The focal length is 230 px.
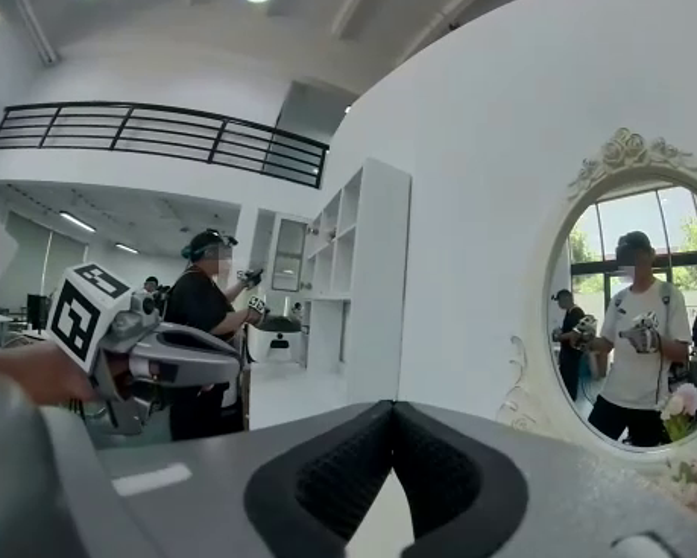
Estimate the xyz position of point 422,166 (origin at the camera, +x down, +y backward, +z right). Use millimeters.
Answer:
(-537, -989, 333)

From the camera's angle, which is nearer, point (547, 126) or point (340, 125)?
point (547, 126)

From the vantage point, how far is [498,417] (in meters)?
0.45

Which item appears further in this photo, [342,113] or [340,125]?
[342,113]

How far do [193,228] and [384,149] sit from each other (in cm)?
467.0

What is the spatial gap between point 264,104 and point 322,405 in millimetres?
4548

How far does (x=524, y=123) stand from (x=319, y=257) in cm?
132.6

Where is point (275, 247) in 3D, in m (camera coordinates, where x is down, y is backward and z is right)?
(-0.251, -1.818, -0.576)

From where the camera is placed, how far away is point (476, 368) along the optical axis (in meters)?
0.59

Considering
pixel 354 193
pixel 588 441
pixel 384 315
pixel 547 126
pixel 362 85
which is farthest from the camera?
pixel 362 85

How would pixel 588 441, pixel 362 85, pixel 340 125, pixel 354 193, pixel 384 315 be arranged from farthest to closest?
pixel 362 85, pixel 340 125, pixel 354 193, pixel 384 315, pixel 588 441

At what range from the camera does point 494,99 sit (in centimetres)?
61.6

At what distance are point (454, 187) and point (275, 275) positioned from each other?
1435 millimetres

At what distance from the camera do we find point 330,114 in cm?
389.2

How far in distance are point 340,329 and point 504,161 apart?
135.3cm

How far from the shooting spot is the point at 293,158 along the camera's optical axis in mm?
3443

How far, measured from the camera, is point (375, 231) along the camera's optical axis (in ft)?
3.17

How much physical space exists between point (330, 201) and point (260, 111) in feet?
10.85

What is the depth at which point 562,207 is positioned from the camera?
0.37 metres

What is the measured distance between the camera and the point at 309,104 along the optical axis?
12.415 ft

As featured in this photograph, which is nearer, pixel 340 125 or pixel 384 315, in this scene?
pixel 384 315

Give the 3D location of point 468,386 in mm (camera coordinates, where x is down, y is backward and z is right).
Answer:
(337, -603, 363)

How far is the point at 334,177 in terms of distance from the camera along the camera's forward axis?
2.58m
